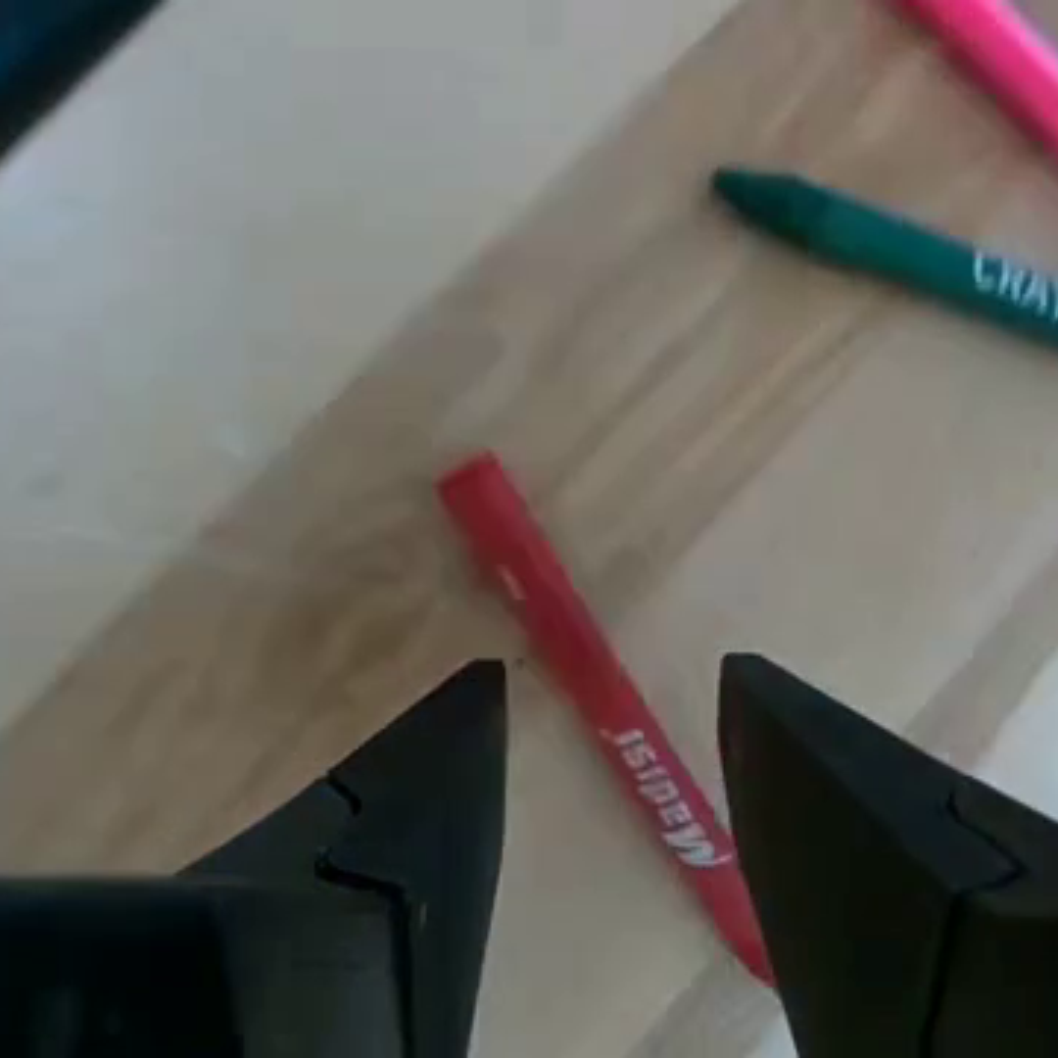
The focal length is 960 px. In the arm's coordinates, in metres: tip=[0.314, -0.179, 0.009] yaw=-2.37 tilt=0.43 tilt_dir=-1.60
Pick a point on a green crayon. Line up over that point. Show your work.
Green crayon: pixel (968, 280)
Spot straight below the gripper: (577, 680)
Gap right in the image ≈ 0.054 m
Gap up in the image ≈ 0.052 m
Image right, in the arm's axes = (cos(yaw), sin(yaw)) = (cos(-2.37), sin(-2.37)) = (-0.717, -0.697)
Image up, in the arm's axes = (-sin(yaw), cos(yaw)) = (0.697, -0.717)
Move = gap right × image right + gap up × image up = 0.054 × (-0.717, -0.697) + 0.052 × (0.697, -0.717) = (-0.002, -0.075) m
Goal = tip + move = (0.314, -0.179) + (-0.002, -0.075) = (0.312, -0.254) m
Distance to move = √((-0.002)² + (-0.075)²) = 0.075 m
Already lined up (within 0.02 m)? 0.075 ≥ 0.02, so no
